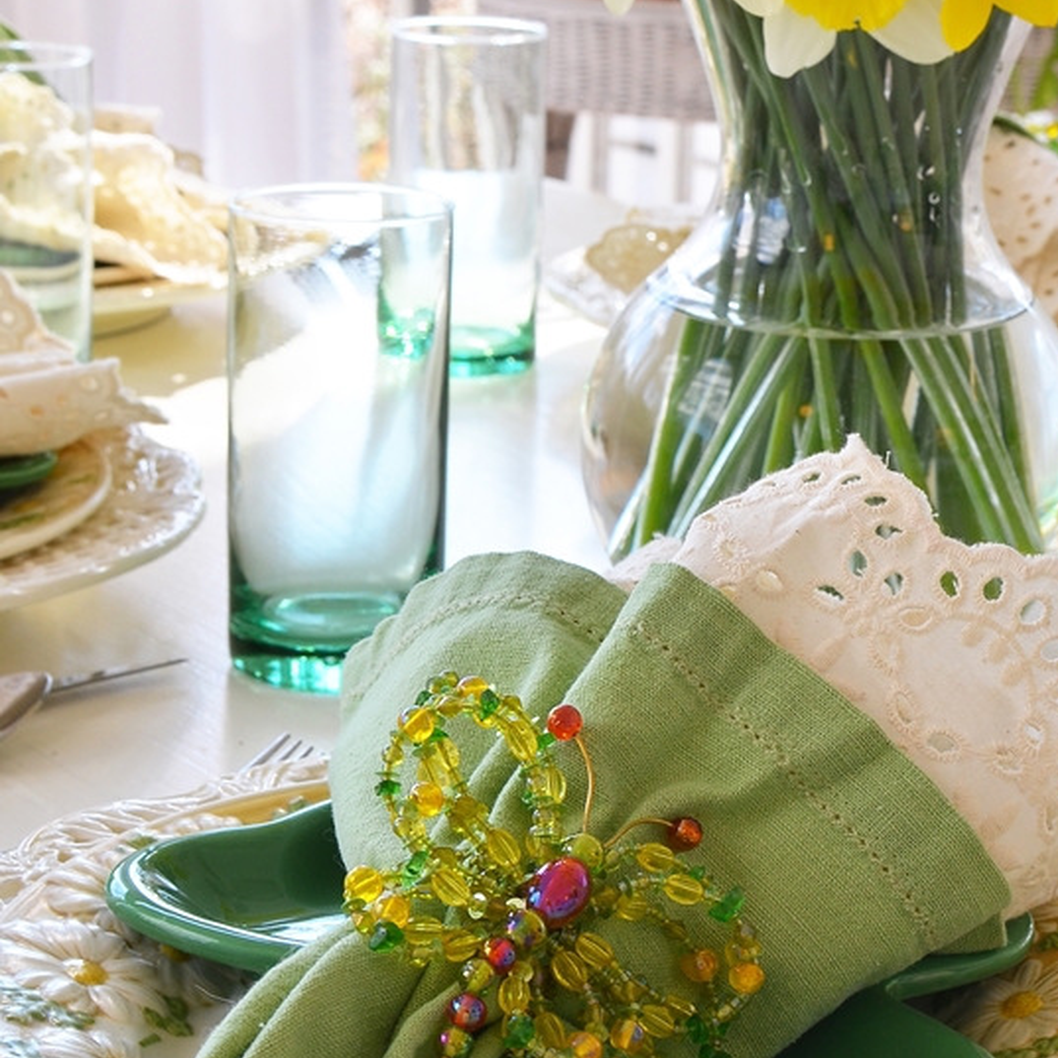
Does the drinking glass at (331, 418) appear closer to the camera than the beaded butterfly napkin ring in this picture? no
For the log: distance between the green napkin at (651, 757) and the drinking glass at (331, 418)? 28.1 centimeters
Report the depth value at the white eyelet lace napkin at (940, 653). 67.0 centimeters
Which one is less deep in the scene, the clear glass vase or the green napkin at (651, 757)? the green napkin
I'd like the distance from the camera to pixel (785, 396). 89.1 centimeters
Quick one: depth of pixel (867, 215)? 89.2 centimeters
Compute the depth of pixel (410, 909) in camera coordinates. 61.4 centimeters
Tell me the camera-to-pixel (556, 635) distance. 68.6 centimeters
